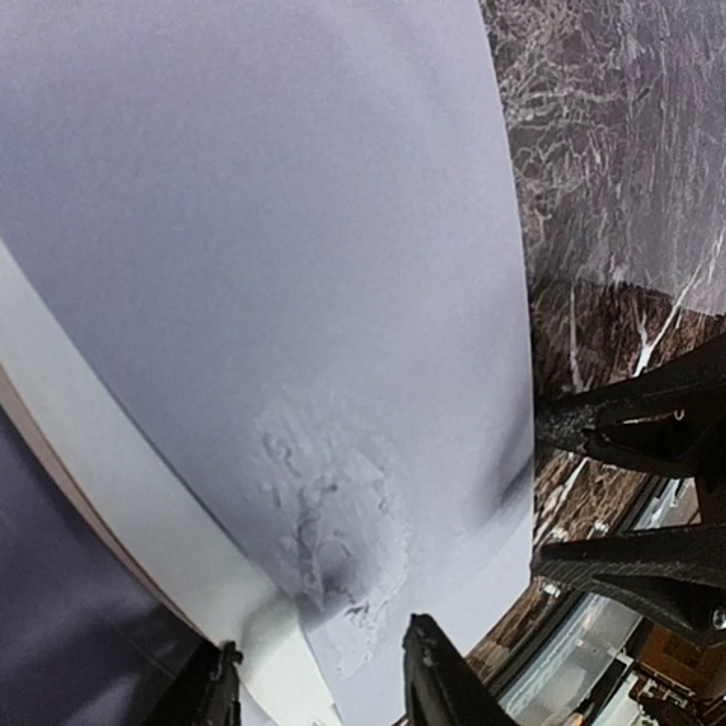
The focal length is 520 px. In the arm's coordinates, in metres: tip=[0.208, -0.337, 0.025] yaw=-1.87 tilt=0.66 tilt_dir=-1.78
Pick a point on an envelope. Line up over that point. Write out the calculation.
Envelope: at (253, 200)
Where the gripper would land: (301, 618)
Offset right in the picture: about -0.004 m
Offset up in the picture: about 0.080 m
Picture right, in the arm's axes = (cos(yaw), sin(yaw)) = (cos(-1.87), sin(-1.87)) = (-0.295, -0.956)
Picture up, in the arm's axes = (-sin(yaw), cos(yaw)) = (0.956, -0.295)
Move = offset right * picture right + offset up * picture up = -0.004 * (-0.295, -0.956) + 0.080 * (0.956, -0.295) = (0.078, -0.020) m
New position = tip + move = (0.208, -0.337) + (0.078, -0.020) = (0.286, -0.357) m
Distance to move = sqrt(0.078^2 + (-0.020)^2) = 0.081 m
Lined up already (within 0.02 m)? 0.081 >= 0.02, so no
